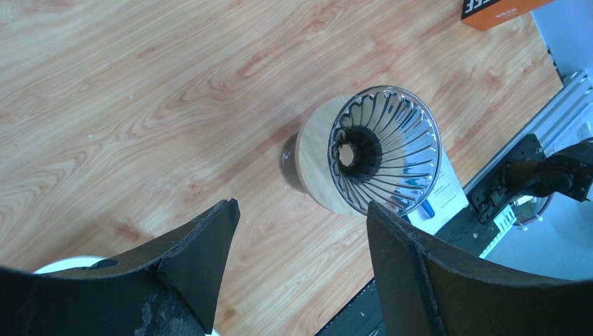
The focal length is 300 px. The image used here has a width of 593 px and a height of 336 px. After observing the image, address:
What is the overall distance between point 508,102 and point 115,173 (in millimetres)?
658

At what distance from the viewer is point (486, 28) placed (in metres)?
0.522

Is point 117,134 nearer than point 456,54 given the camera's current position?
Yes

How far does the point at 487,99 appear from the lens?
1.793ft

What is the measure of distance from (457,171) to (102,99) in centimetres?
54.2

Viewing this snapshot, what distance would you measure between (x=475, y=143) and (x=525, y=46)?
0.228m

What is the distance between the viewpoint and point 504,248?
56.4 centimetres

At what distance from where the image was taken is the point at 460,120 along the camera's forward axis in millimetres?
527

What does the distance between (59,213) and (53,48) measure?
0.602 ft

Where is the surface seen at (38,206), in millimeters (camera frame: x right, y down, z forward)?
(-291, 40, 331)

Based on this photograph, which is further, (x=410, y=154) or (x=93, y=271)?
(x=410, y=154)

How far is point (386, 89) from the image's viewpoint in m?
0.245

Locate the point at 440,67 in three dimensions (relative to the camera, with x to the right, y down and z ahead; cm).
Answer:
(23.6, -17.5, 51.0)

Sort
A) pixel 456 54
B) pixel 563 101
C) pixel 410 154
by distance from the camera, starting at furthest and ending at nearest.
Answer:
pixel 563 101 > pixel 456 54 > pixel 410 154

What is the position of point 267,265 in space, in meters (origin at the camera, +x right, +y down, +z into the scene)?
(-0.048, 0.131, 0.418)

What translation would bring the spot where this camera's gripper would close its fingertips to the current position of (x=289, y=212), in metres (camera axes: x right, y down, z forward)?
(-0.017, 0.041, 0.277)

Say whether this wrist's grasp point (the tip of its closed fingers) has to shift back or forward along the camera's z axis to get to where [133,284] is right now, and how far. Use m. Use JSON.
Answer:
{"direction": "back", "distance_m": 0.089}

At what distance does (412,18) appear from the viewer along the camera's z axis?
1.604 ft

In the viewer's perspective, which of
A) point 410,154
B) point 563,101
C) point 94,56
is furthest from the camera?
point 563,101

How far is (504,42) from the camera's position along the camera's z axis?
0.557m

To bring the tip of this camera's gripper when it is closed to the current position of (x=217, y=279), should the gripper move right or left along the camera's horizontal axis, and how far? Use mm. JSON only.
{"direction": "left", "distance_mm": 32}

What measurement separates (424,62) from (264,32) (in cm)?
27.0

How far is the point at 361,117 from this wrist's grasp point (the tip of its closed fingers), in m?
0.148

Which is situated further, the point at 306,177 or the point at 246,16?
the point at 246,16

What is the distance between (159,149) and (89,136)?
0.075 m

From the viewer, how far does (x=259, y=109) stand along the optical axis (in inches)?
16.14

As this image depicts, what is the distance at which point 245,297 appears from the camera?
0.408 m
